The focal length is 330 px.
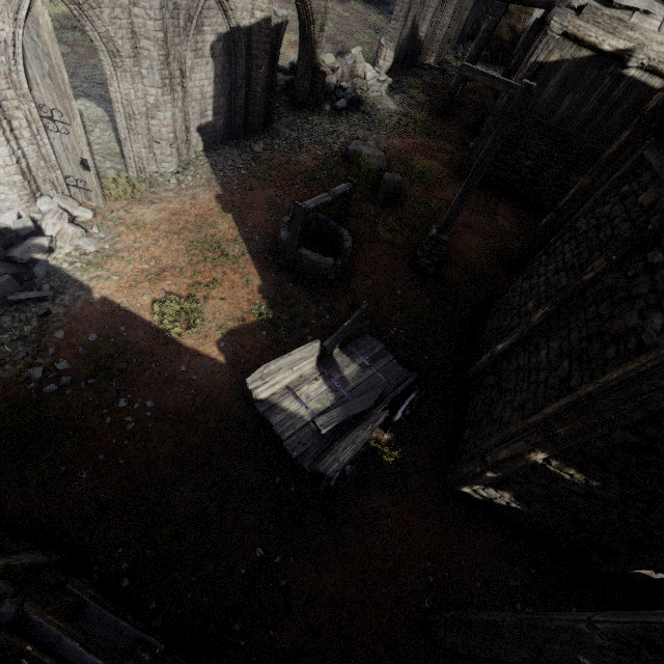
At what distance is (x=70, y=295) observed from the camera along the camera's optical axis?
6.98m

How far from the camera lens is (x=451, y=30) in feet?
76.1

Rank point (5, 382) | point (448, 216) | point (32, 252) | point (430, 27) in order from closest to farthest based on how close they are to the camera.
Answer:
point (5, 382), point (32, 252), point (448, 216), point (430, 27)

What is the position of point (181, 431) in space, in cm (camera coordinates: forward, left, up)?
(598, 272, -178)

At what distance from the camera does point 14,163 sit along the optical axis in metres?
6.77

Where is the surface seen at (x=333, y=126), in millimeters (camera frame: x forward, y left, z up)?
(13914, -65, 8631)

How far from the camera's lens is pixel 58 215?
7.38m

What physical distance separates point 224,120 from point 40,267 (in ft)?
24.8

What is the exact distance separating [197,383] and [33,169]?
6.13m

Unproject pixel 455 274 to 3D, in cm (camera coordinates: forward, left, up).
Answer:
(1023, -382, 177)

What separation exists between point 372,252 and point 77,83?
491 inches

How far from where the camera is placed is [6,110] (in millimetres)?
6457

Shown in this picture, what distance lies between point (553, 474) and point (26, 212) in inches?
452

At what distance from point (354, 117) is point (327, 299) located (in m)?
10.6

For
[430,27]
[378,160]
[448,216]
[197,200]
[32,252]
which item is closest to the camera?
[32,252]

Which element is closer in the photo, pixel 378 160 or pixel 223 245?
pixel 223 245

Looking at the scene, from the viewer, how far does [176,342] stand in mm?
6934

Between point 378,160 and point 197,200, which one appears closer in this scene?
point 197,200

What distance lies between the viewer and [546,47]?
35.2 ft

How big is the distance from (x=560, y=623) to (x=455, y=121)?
20026 millimetres

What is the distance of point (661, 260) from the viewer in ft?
13.8

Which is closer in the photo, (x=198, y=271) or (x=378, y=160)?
(x=198, y=271)

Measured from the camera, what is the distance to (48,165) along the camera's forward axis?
7.43 m
